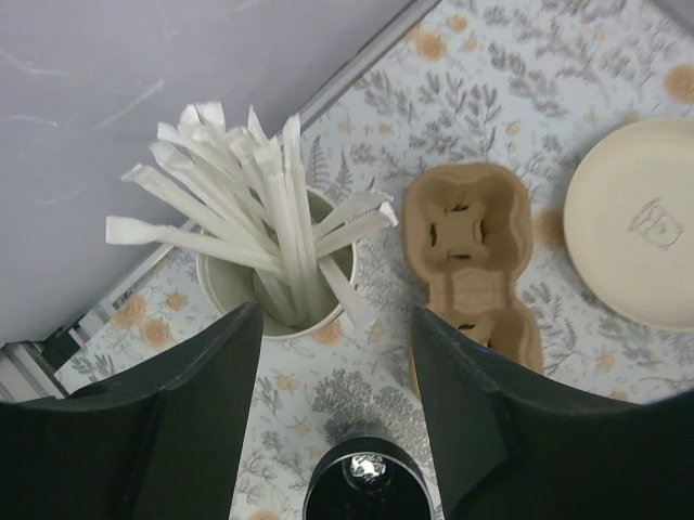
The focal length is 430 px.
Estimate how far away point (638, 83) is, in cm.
42.5
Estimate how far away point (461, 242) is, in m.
0.39
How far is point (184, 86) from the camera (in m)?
0.32
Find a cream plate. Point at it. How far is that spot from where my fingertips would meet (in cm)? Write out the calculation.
Where the fingertips would meet: pixel (334, 315), depth ≈ 14.9 cm
Cream plate: pixel (630, 197), depth ≈ 40.9 cm
Ahead = object depth - fingertip depth = 40.9 - 14.9 = 26.0 cm
Right of the fingertips ≈ 28.5 cm
Down from the fingertips ≈ -8.2 cm
Total distance = √(ahead² + right² + down²) = √(26.0² + 28.5² + (-8.2)²) = 39.4 cm
